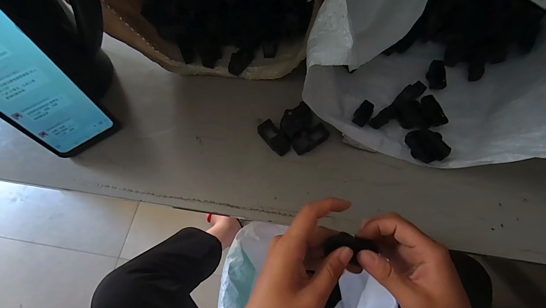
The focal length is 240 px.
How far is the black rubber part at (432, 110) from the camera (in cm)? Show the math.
Edge pixels: (424, 96), (440, 125)
Real size ≈ 4.7 cm
Size in pixels = sqrt((440 - 424)^2 + (125 - 96)^2) = 33 px
Depth = focal length * real size / size in pixels = 240 * 4.7 / 33 = 34.2 cm
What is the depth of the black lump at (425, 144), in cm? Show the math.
Edge pixels: (408, 146), (449, 147)
Real size ≈ 5.5 cm
Size in pixels = sqrt((449 - 408)^2 + (147 - 146)^2) = 41 px
Depth = focal length * real size / size in pixels = 240 * 5.5 / 41 = 32.2 cm
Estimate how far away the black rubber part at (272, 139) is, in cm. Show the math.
Edge pixels: (262, 122), (287, 152)
Real size ≈ 5.3 cm
Size in pixels = sqrt((287 - 262)^2 + (152 - 122)^2) = 39 px
Depth = focal length * real size / size in pixels = 240 * 5.3 / 39 = 32.6 cm
